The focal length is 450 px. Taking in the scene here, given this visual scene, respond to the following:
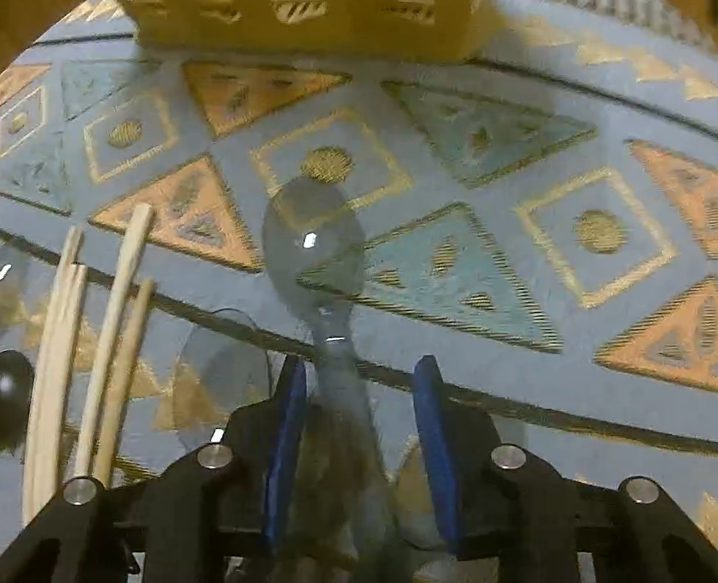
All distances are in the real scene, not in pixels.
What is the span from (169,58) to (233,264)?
0.413 feet

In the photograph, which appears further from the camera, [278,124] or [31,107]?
[31,107]

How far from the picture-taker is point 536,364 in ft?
0.438

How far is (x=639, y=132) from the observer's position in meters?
0.150

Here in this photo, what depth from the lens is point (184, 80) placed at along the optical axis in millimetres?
186

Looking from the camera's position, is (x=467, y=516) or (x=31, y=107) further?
(x=31, y=107)

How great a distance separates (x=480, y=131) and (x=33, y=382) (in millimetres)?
209

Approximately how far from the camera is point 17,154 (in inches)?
7.66

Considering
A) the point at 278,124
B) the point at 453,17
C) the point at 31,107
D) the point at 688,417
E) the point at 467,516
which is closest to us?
the point at 467,516

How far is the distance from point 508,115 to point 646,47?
94 millimetres

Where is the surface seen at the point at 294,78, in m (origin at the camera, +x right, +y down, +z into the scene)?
(-0.028, -0.091, 0.177)

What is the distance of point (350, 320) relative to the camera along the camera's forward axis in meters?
0.145

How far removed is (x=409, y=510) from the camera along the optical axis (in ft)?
0.414

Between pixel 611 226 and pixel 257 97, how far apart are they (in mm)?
151

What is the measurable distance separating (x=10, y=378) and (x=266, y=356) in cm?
12.2

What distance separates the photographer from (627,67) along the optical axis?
6.27 inches

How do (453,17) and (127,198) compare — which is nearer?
(453,17)

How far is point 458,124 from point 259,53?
99 mm

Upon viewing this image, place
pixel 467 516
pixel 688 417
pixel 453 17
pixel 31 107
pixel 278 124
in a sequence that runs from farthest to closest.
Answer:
pixel 31 107 → pixel 278 124 → pixel 453 17 → pixel 688 417 → pixel 467 516

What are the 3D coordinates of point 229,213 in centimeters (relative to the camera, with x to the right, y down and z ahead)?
(-4.8, -2.9, 16.2)

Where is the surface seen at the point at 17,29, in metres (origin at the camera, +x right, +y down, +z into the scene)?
(-0.526, -0.388, 0.449)

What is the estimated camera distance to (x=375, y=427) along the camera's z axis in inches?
5.31

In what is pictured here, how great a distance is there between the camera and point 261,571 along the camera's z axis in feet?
0.410
